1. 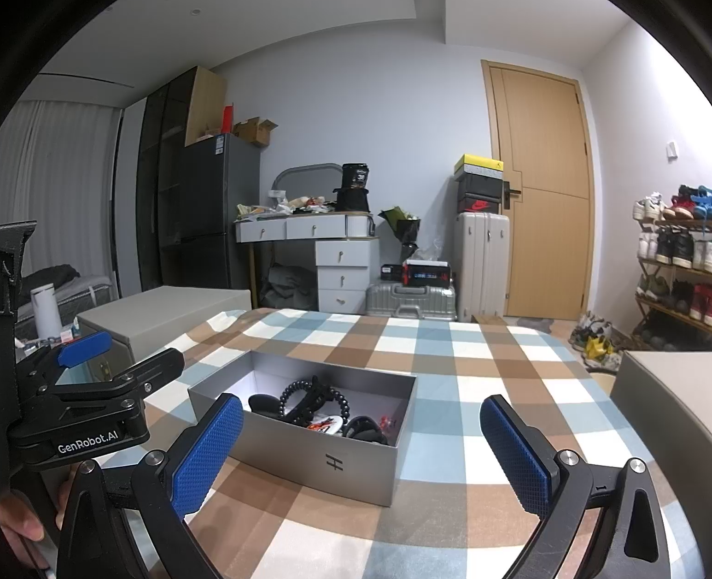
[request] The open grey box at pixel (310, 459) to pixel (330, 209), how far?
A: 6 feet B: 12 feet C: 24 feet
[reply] A
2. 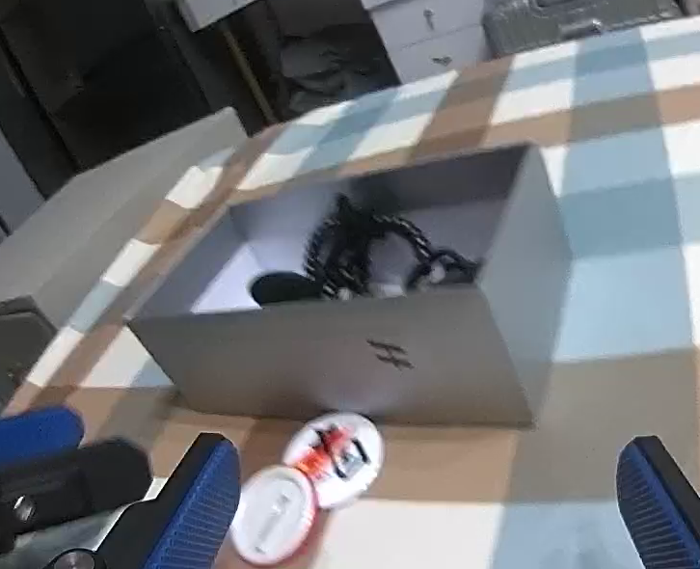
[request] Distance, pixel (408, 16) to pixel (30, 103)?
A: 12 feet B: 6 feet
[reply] B
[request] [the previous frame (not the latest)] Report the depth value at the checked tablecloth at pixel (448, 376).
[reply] 1 foot
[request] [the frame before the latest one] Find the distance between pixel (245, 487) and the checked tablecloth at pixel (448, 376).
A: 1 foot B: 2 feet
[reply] A
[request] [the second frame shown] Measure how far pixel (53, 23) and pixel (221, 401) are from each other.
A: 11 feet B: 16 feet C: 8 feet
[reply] C
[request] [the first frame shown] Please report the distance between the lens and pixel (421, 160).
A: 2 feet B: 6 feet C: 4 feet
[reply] B
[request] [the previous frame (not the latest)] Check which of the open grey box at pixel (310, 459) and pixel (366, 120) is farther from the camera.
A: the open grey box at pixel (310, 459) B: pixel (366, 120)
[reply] B
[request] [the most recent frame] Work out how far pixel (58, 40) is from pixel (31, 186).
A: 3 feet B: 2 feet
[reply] A
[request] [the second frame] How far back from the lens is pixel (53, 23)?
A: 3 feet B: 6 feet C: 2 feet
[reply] B
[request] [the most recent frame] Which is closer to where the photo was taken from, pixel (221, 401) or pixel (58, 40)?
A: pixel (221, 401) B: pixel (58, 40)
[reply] A
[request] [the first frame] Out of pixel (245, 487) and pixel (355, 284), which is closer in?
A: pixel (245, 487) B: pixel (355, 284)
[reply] A
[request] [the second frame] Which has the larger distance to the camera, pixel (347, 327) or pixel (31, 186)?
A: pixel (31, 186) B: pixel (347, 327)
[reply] A
